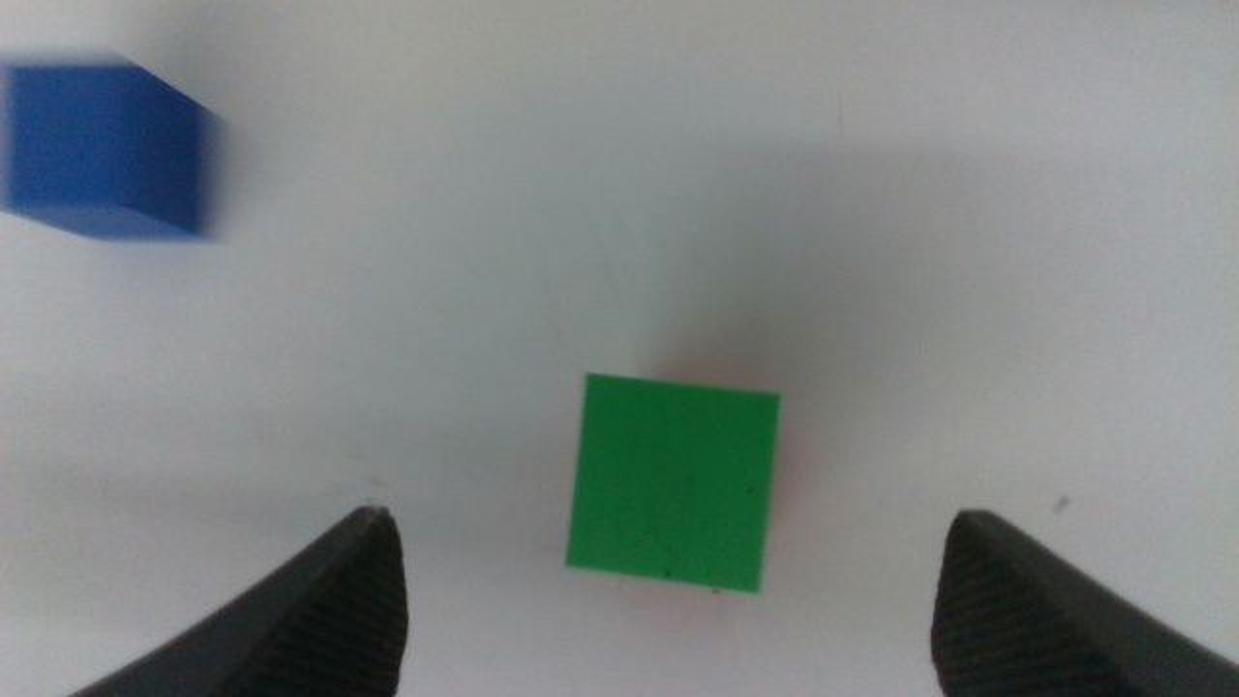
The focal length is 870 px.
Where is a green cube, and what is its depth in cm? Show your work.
Pixel: (678, 438)
Edges: (662, 577), (684, 383)
Size in the image = sqrt((684 - 662)^2 + (577 - 383)^2) = 195 px
Physical size ≈ 4.9 cm
Depth = focal length * physical size / size in the image = 870 * 4.9 / 195 = 21.9 cm
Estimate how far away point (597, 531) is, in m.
0.22
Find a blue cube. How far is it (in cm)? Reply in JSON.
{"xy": [109, 132], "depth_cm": 29.7}
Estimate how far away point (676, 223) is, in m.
0.33
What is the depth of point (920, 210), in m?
0.32
